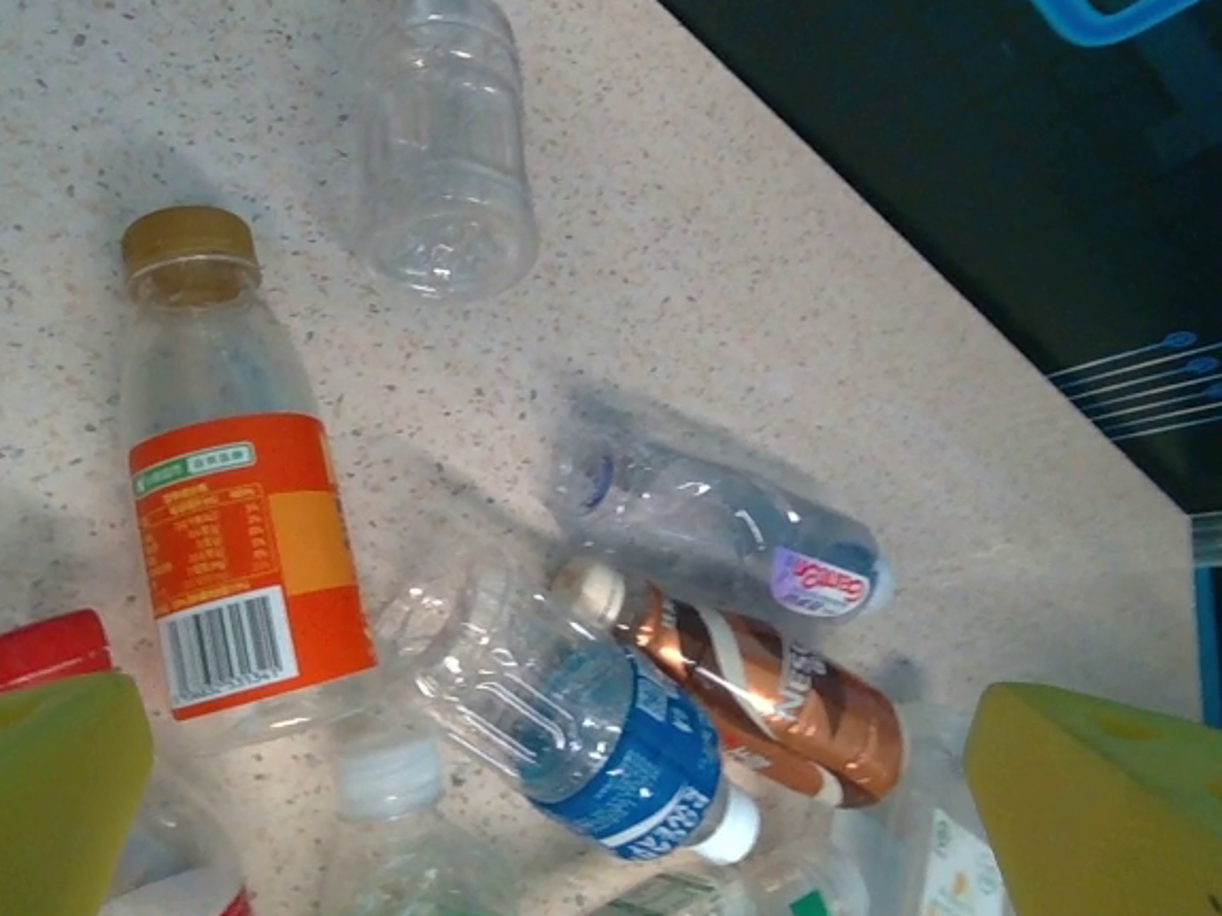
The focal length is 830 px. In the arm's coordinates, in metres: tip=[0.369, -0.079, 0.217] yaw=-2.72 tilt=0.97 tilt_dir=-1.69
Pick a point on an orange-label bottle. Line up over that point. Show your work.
Orange-label bottle: pixel (258, 611)
Going straight down, the gripper lands at: (205, 699)
Offset right in the image ≈ 0.008 m
Offset up in the image ≈ 0.021 m
Image right, in the arm's axes = (cos(yaw), sin(yaw)) = (cos(-2.72), sin(-2.72)) = (-0.912, -0.409)
Image up, in the arm's axes = (-sin(yaw), cos(yaw)) = (0.409, -0.912)
Move = offset right · image right + offset up · image up = 0.008 · (-0.912, -0.409) + 0.021 · (0.409, -0.912) = (0.001, -0.022) m
Goal = tip + move = (0.369, -0.079) + (0.001, -0.022) = (0.370, -0.101) m
Length of the move = √(0.001² + (-0.022)²) = 0.022 m
Lined up to begin with (within 0.02 m)? 0.022 ≥ 0.02, so no
